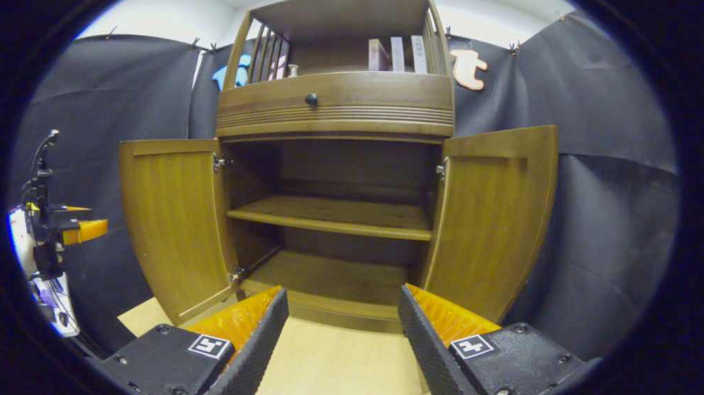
(1) Along the viewing direction, how far away is pixel (248, 48)? Report lengths in inches.
Solution: approx. 23.3in
(2) Of pixel (151, 226) and pixel (358, 265), which has the smaller depth?
Solution: pixel (151, 226)
(3) Say how far pixel (210, 293) is from the wooden shoe cabinet at (334, 106). Report lengths in inches.
Solution: approx. 17.2in
(4) Depth estimate for the wooden shoe cabinet at (334, 106), please. Report lengths in inches.
Solution: approx. 11.9in
(5) Looking at this photo, what's the depth of pixel (210, 293)? Report lengths in inches.
Solution: approx. 13.1in
(6) Tell me how far into the scene pixel (230, 332) sits, measured from the camera. Report lengths in inches.
Solution: approx. 3.0in
